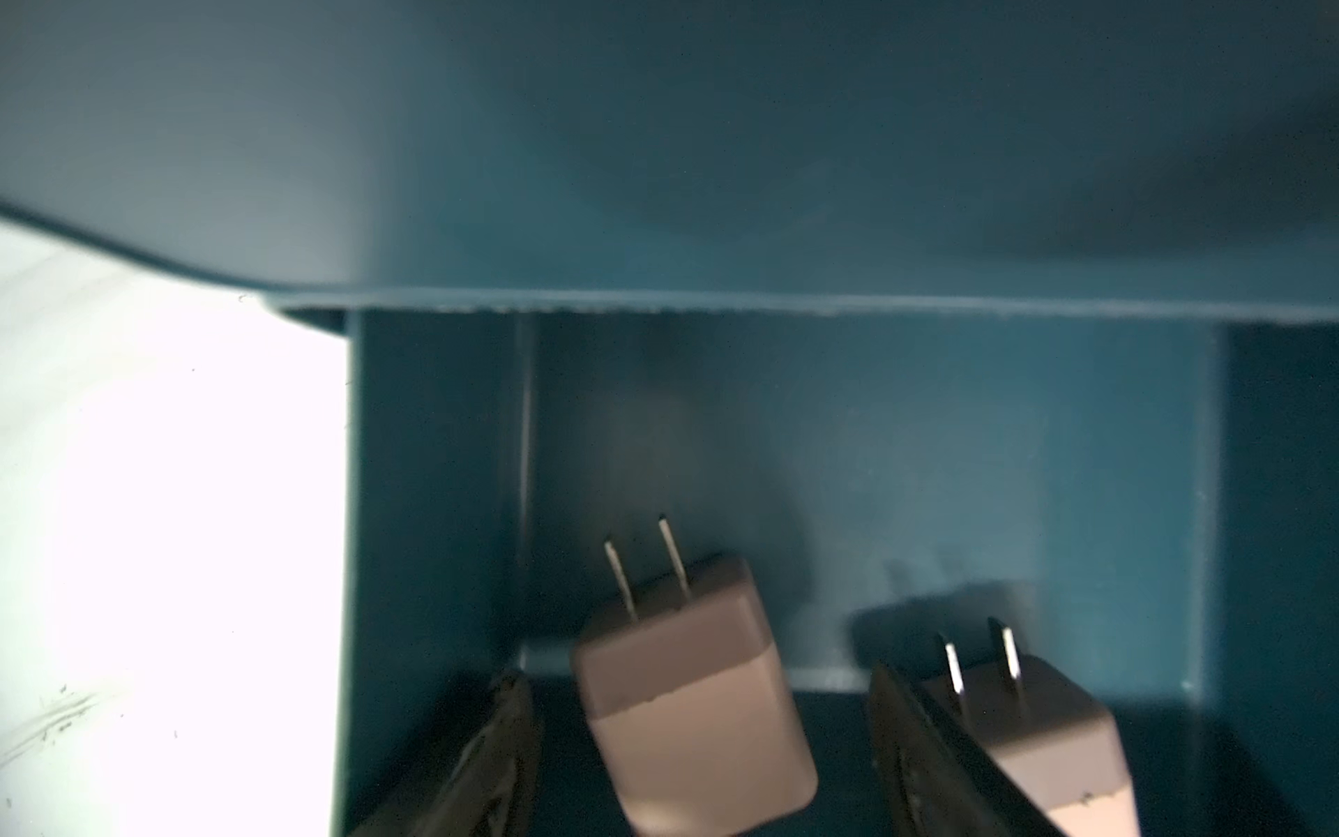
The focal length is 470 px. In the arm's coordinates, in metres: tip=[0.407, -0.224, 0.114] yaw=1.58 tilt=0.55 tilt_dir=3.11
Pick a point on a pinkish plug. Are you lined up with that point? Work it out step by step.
Pinkish plug: at (690, 711)
Where the gripper would land: (688, 684)
Error right in the image ≈ 0.001 m
Error up in the image ≈ -0.005 m
Image right, in the arm's axes = (cos(yaw), sin(yaw)) = (cos(1.58), sin(1.58)) = (-0.009, 1.000)
Image up, in the arm's axes = (-sin(yaw), cos(yaw)) = (-1.000, -0.009)
Move = error right * image right + error up * image up = 0.001 * (-0.009, 1.000) + (-0.005) * (-1.000, -0.009) = (0.005, 0.001) m
Target = tip + move = (0.407, -0.224) + (0.005, 0.001) = (0.412, -0.223) m
Length of the move = sqrt(0.005^2 + 0.001^2) = 0.005 m
Lined up (within 0.02 m)? 0.005 < 0.02, so yes
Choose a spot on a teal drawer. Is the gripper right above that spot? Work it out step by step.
Teal drawer: at (870, 471)
Where the gripper would land: (688, 684)
Error right in the image ≈ 0.048 m
Error up in the image ≈ 0.040 m
Image right, in the arm's axes = (cos(yaw), sin(yaw)) = (cos(1.58), sin(1.58)) = (-0.009, 1.000)
Image up, in the arm's axes = (-sin(yaw), cos(yaw)) = (-1.000, -0.009)
Move = error right * image right + error up * image up = 0.048 * (-0.009, 1.000) + 0.040 * (-1.000, -0.009) = (-0.040, 0.048) m
Target = tip + move = (0.407, -0.224) + (-0.040, 0.048) = (0.367, -0.176) m
Length of the move = sqrt((-0.040)^2 + 0.048^2) = 0.062 m
Lined up (within 0.02 m)? 0.062 >= 0.02, so no
